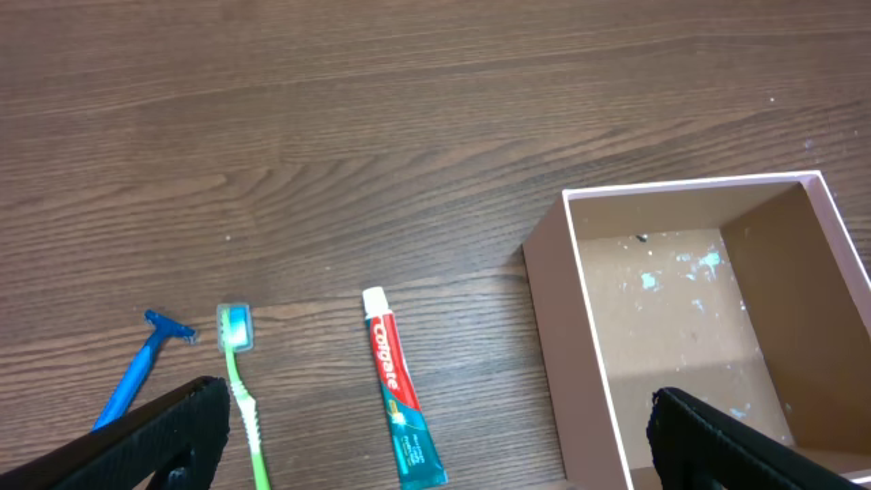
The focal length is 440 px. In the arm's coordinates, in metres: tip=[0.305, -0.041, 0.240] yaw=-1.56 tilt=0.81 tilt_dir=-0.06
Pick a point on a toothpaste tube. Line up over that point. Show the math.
Toothpaste tube: pixel (422, 470)
Where the gripper would land: (410, 407)
Offset right in the image ≈ 0.010 m
Offset up in the image ≈ -0.041 m
Image right, in the arm's axes = (cos(yaw), sin(yaw)) = (cos(-1.56), sin(-1.56)) = (0.011, -1.000)
Image up, in the arm's axes = (-sin(yaw), cos(yaw)) = (1.000, 0.011)
Move = offset right × image right + offset up × image up = 0.010 × (0.011, -1.000) + (-0.041) × (1.000, 0.011) = (-0.041, -0.010) m
Target = tip + move = (0.305, -0.041) + (-0.041, -0.010) = (0.264, -0.051) m
Length of the move = √((-0.041)² + (-0.010)²) = 0.042 m
Lined up before moving (within 0.02 m)? 0.042 ≥ 0.02, so no
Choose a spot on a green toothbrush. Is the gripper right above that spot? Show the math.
Green toothbrush: pixel (234, 313)
Where the gripper would land: (410, 407)
Offset right in the image ≈ -0.132 m
Offset up in the image ≈ 0.064 m
Image right, in the arm's axes = (cos(yaw), sin(yaw)) = (cos(-1.56), sin(-1.56)) = (0.011, -1.000)
Image up, in the arm's axes = (-sin(yaw), cos(yaw)) = (1.000, 0.011)
Move = offset right × image right + offset up × image up = -0.132 × (0.011, -1.000) + 0.064 × (1.000, 0.011) = (0.063, 0.133) m
Target = tip + move = (0.305, -0.041) + (0.063, 0.133) = (0.368, 0.092) m
Length of the move = √(0.063² + 0.133²) = 0.147 m
Lined up (within 0.02 m)? 0.147 ≥ 0.02, so no
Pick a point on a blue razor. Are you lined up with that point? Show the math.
Blue razor: pixel (168, 327)
Where the gripper would land: (410, 407)
Offset right in the image ≈ -0.180 m
Offset up in the image ≈ 0.054 m
Image right, in the arm's axes = (cos(yaw), sin(yaw)) = (cos(-1.56), sin(-1.56)) = (0.011, -1.000)
Image up, in the arm's axes = (-sin(yaw), cos(yaw)) = (1.000, 0.011)
Move = offset right × image right + offset up × image up = -0.180 × (0.011, -1.000) + 0.054 × (1.000, 0.011) = (0.052, 0.181) m
Target = tip + move = (0.305, -0.041) + (0.052, 0.181) = (0.357, 0.140) m
Length of the move = √(0.052² + 0.181²) = 0.188 m
Lined up (within 0.02 m)? 0.188 ≥ 0.02, so no
